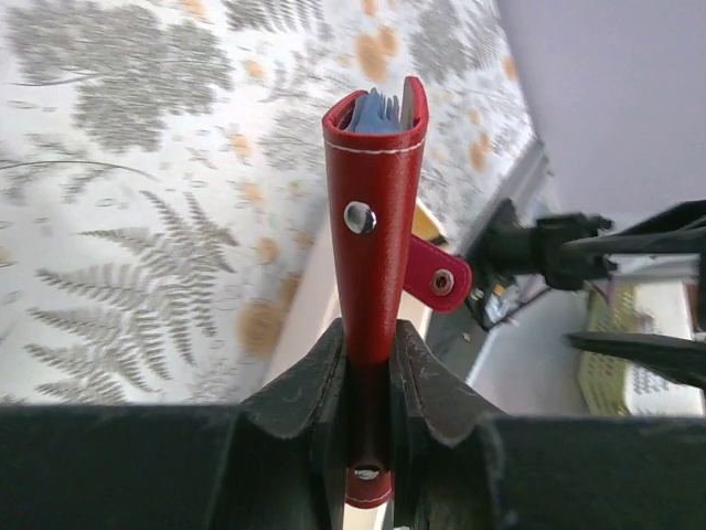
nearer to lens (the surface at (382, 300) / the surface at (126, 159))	surface at (382, 300)
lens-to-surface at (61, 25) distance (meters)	0.264
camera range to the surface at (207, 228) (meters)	0.319
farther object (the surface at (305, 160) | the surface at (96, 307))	surface at (305, 160)
